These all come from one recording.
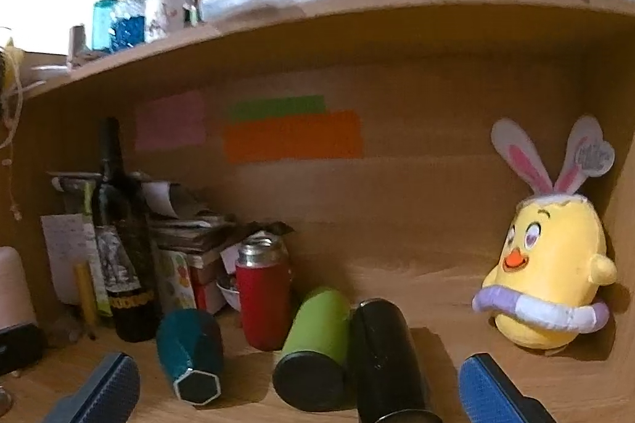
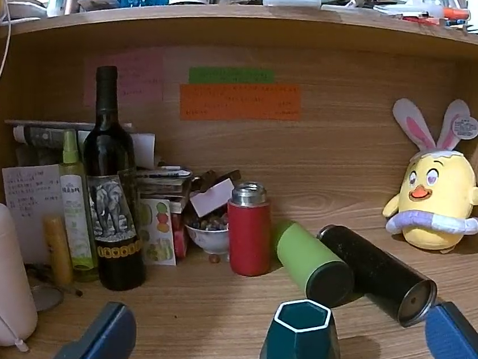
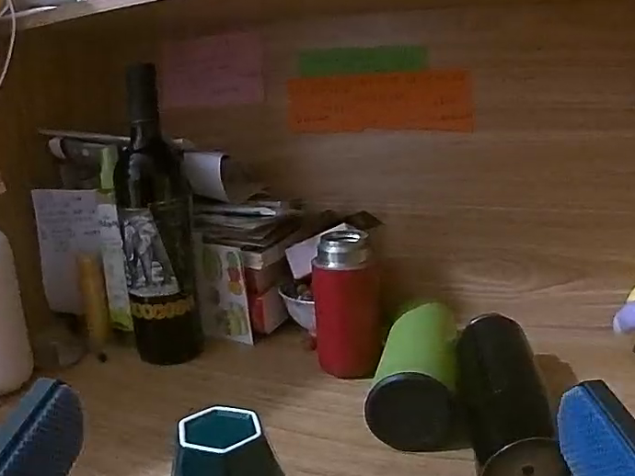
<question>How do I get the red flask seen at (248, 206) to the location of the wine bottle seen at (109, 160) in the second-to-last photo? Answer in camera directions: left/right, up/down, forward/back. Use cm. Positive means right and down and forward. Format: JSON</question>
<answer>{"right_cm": -16.7, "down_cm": -5.7, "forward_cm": -8.1}</answer>
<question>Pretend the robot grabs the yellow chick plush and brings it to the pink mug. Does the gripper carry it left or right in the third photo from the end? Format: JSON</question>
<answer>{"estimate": "left"}</answer>
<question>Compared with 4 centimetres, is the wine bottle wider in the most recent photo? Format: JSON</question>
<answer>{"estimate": true}</answer>
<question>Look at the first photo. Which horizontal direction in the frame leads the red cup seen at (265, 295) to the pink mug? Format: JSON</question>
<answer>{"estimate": "left"}</answer>
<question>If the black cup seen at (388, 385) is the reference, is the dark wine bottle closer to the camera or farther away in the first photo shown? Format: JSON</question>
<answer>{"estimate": "farther"}</answer>
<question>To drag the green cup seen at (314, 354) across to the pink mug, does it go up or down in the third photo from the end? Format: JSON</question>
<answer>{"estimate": "up"}</answer>
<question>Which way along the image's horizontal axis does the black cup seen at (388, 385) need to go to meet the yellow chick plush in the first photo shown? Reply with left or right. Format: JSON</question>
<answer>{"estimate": "right"}</answer>
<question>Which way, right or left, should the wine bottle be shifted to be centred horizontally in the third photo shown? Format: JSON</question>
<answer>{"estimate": "right"}</answer>
